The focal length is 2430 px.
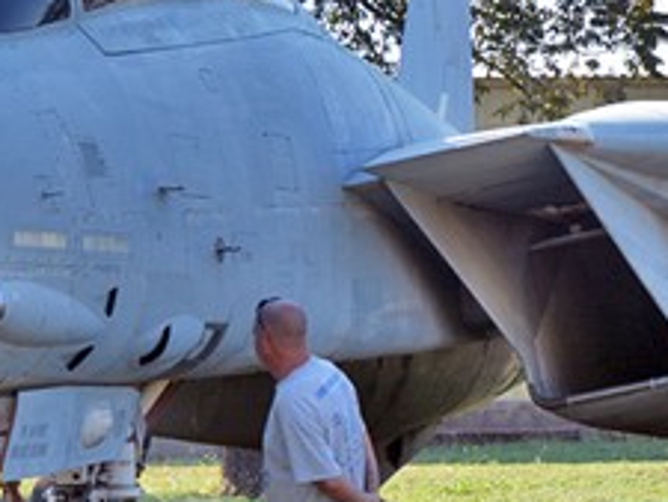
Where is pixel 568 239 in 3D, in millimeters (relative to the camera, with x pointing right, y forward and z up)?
(1261, 13018, 65)

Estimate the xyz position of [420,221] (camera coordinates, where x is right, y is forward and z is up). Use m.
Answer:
(0.41, 11.57, 0.14)

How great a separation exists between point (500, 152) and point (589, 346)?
2381 mm

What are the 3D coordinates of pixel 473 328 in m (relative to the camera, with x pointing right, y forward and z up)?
(0.74, 12.85, -0.41)

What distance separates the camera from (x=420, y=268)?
12.1m

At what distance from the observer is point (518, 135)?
11.2 m

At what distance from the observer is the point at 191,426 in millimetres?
13156

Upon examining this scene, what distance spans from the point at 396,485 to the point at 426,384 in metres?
13.4

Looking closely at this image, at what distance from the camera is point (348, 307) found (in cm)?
1108

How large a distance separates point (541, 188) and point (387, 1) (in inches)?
404

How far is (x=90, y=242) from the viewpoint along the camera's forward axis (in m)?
8.75

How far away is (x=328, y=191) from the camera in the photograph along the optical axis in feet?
35.9

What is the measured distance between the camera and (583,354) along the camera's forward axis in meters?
13.3

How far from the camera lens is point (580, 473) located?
2855 cm

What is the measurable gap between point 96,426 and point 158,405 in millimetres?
1837

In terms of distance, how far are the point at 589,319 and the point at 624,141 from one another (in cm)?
211

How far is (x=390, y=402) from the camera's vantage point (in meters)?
14.3
